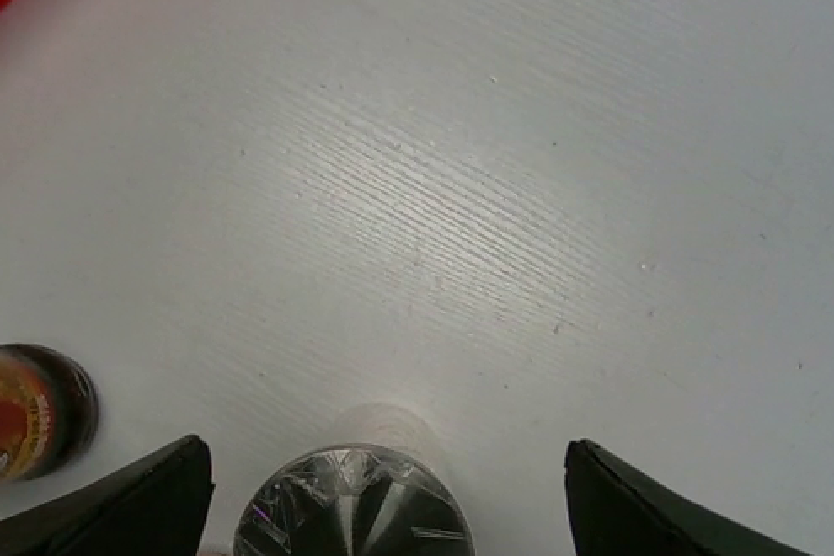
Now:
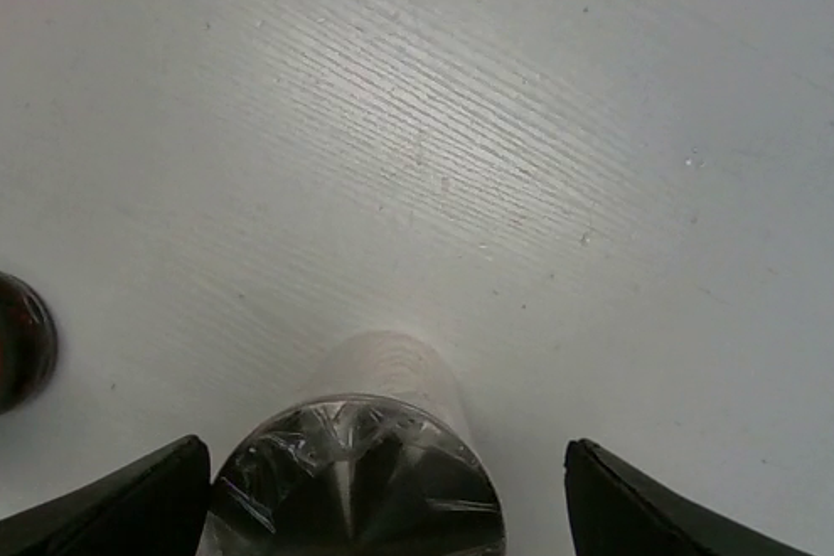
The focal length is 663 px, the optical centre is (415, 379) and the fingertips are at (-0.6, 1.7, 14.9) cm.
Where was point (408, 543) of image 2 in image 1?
out of view
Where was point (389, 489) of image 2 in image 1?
[381, 519]
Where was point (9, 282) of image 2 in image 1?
[63, 360]
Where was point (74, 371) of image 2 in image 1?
[112, 438]
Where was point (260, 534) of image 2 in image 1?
[279, 555]
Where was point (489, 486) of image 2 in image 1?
[463, 521]
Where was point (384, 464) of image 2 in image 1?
[379, 498]
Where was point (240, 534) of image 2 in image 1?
[263, 555]
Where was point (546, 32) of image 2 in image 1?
[522, 160]
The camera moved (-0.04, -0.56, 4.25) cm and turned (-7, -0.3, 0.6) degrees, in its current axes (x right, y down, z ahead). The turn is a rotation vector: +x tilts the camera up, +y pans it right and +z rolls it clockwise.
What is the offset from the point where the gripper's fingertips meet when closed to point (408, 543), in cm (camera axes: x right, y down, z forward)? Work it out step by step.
Match in image 1: out of view, so can't triangulate
Depth ≈ 14.4 cm
Right of the camera = (x − centre x) × depth ÷ focal length = (408 − 415) × 14.4 ÷ 663 = -0.2 cm
Down from the camera = (y − centre y) × depth ÷ focal length = (543 − 379) × 14.4 ÷ 663 = 3.6 cm
Offset = (right, down, depth) − fingertips = (-0.2, 3.6, 14.4) − (-0.6, 1.7, 14.9) = (0.4, 1.9, -0.5) cm
Between the fingers? yes
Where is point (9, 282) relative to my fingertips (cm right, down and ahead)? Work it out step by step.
Match in image 1: (63, 360)
Lens distortion: small
Without the rotation = (63, 360) rotated by (7, 0.3, -0.6) degrees = (63, 282)
Disparity in x = 63 − 9 = 54 px
Pixels from centre = 63 − 415 = -352 px
Depth = (focal length × move right − pixels from centre × move ahead) ÷ disparity = (663 × (-0.04) − (-352) × 4.25) ÷ 54 = (-26.52 − (-1496)) ÷ 54 = 1469.48 ÷ 54 = 27.2 cm
Right of the camera ≈ -16.9 cm
Down from the camera ≈ -4.0 cm
Offset = (right, down, depth) − fingertips = (-16.9, -4.0, 27.2) − (-0.6, 1.7, 14.9) = (-16.3, -5.7, 12.3) cm
Between the fingers? no
